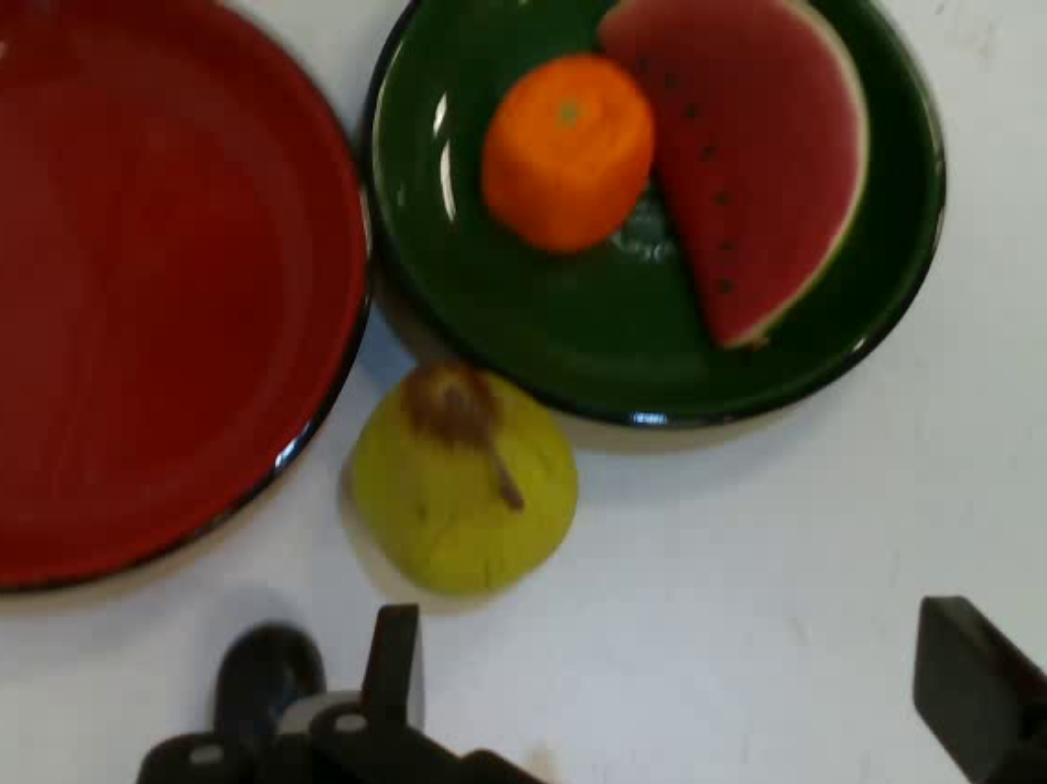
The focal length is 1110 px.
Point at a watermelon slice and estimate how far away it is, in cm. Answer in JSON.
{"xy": [763, 156], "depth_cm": 42.2}
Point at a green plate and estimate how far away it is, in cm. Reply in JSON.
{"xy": [476, 276], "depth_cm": 44.0}
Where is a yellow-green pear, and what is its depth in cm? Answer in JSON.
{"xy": [465, 481], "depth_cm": 34.5}
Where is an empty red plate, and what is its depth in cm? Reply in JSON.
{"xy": [74, 296], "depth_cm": 43.0}
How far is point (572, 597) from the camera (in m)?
0.40
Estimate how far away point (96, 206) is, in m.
0.44
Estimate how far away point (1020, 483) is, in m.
0.42
